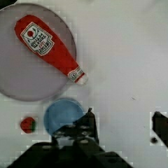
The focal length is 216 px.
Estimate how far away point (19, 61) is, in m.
0.546
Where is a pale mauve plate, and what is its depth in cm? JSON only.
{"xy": [12, 77], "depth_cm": 54.6}
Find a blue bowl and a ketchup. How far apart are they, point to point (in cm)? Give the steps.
Blue bowl: at (62, 115), depth: about 54.4 cm
Ketchup: at (46, 47), depth: about 49.9 cm
Difference in the image plane: about 16.9 cm
Depth difference = 54.4 - 49.9 = 4.5 cm
Total distance = sqrt(difference in the image plane^2 + depth difference^2) = sqrt(16.9^2 + 4.5^2) = 17.5 cm
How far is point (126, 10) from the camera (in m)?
0.570
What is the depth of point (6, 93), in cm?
54.0
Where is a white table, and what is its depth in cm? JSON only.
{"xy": [148, 59], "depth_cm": 57.1}
